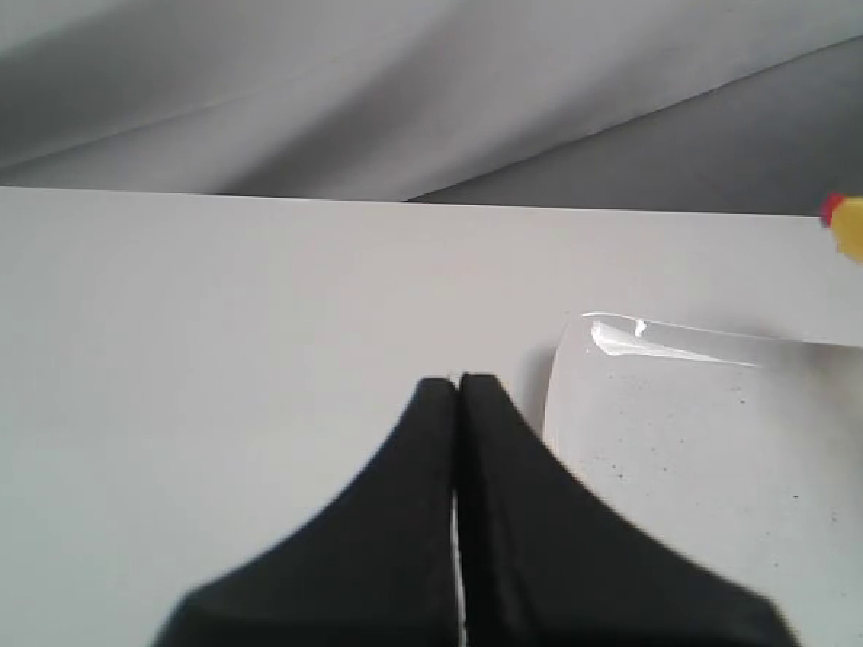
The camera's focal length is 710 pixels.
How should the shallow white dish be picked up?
Grip it gently by its rim.
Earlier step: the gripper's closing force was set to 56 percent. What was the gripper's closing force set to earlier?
The closing force was set to 56 percent.
By how much should the gripper move forward to bring its tips level with the plate at pixel (674, 445)? (Unit: mm) Digits only.
214
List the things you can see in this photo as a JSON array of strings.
["black gripper", "white table", "shallow white tray or dish", "red and yellow object", "grey cloth backdrop"]
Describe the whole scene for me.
A dark gripper reaches in from the bottom over a plain white surface. A shallow white dish with small dark specks sits on the right, partly cut off, and a bit of something red and yellow shows at the right edge. Behind the surface is a grey, softly folded backdrop.
